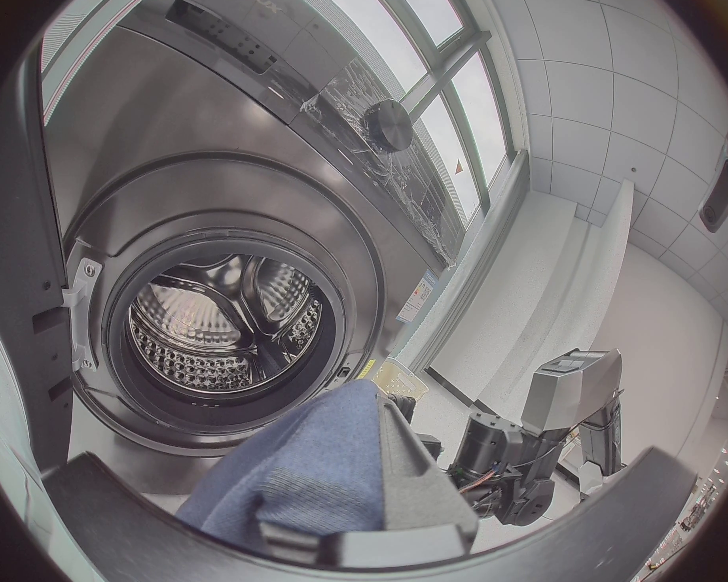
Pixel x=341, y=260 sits 25.6 cm from the camera.
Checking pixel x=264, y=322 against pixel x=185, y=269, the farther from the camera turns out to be pixel x=264, y=322.
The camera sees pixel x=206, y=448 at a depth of 23.8 cm.
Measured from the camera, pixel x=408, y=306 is 38.3 cm away.
